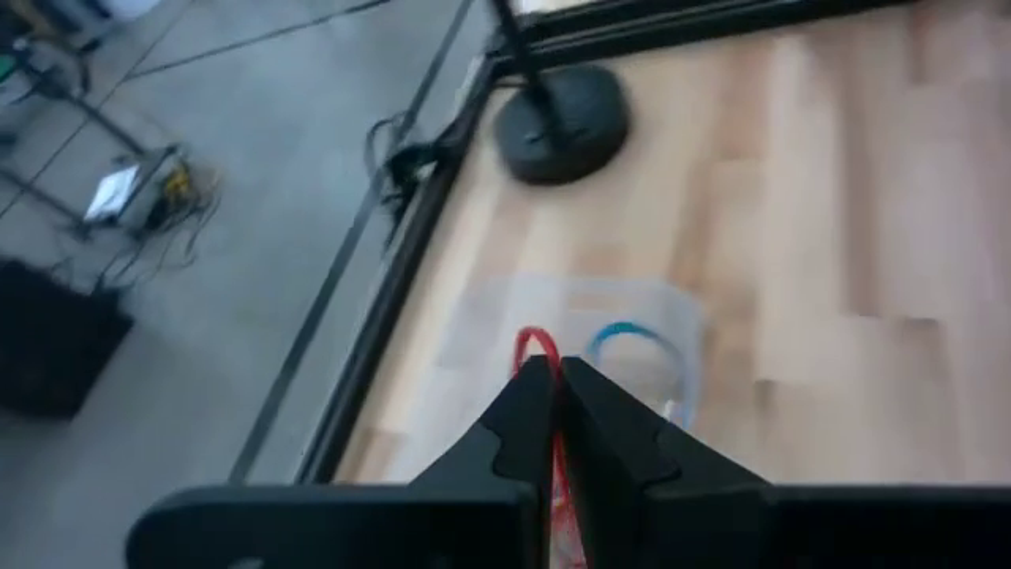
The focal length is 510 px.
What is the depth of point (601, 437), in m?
0.072
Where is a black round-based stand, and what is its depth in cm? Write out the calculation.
Pixel: (548, 160)
Edges: (499, 146), (627, 104)
Span in the image = √((627 − 499)² + (146 − 104)²) = 135 px
Real span ≈ 11.5 cm
Depth = focal length × real span ÷ span in the image = 510 × 11.5 ÷ 135 = 43.4 cm
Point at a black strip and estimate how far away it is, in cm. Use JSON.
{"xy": [310, 324], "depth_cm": 181.6}
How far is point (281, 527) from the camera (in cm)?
3.6
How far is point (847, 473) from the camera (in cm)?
25.2
